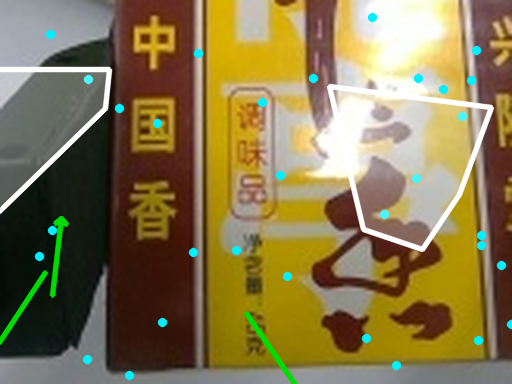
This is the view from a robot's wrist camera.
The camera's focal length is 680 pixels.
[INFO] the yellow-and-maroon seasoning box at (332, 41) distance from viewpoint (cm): 8
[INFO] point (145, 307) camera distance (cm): 8
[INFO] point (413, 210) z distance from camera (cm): 8
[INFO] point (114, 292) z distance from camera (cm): 8
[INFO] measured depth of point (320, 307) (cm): 8
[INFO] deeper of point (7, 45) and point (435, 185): point (7, 45)
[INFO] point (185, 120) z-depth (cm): 8
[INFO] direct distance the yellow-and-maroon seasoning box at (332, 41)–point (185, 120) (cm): 2
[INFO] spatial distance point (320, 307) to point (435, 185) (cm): 2
